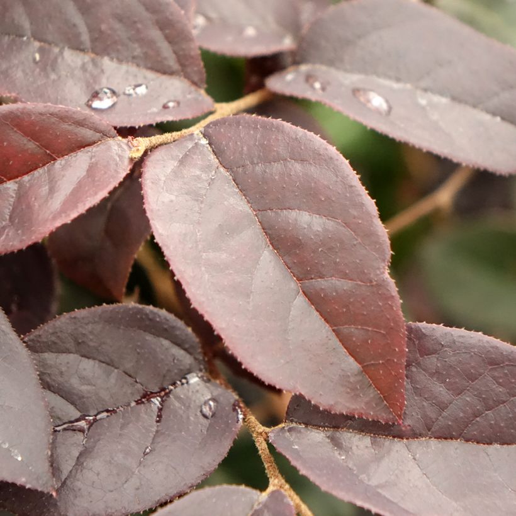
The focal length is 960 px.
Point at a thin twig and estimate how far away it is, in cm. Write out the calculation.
Pixel: (214, 116)
Edges: (131, 152), (270, 92)
Apparent size = √((270 − 131)² + (152 − 92)²) = 151 px
True size ≈ 1.9 cm
Depth = focal length × true size ÷ apparent size = 960 × 1.9 ÷ 151 = 12.1 cm
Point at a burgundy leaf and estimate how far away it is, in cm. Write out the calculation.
Pixel: (283, 261)
Edges: (192, 135), (396, 417)
Apparent size = √((396 − 192)² + (417 − 135)²) = 348 px
True size ≈ 3.6 cm
Depth = focal length × true size ÷ apparent size = 960 × 3.6 ÷ 348 = 9.9 cm
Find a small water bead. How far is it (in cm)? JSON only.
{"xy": [372, 100], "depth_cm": 12.1}
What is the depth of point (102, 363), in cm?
10.6
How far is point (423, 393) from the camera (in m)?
0.104
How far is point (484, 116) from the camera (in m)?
0.123
